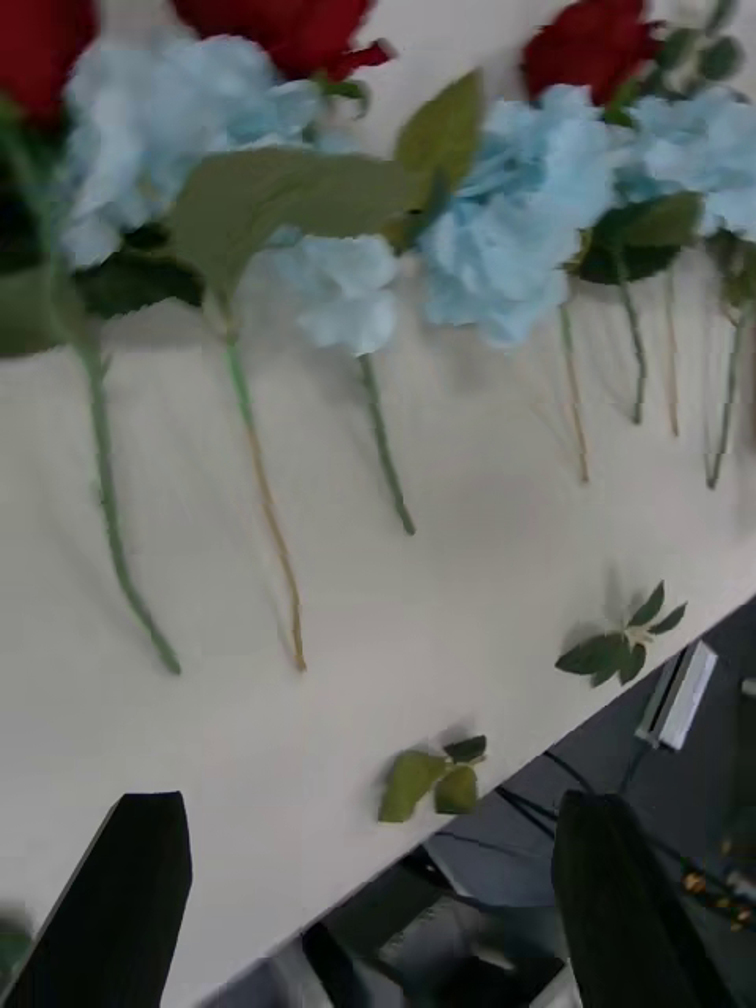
Query: closest to cam between the broad green leaf located at (413, 775) and the stem located at (374, 400)?
Result: stem
Query: How long is the broad green leaf located at (413, 775) in reality? I need it in inches.
Result: 2.2
Query: how far between the red rose located at (602, 48) and the broad green leaf located at (413, 775)
I need it in inches.
Result: 18.9
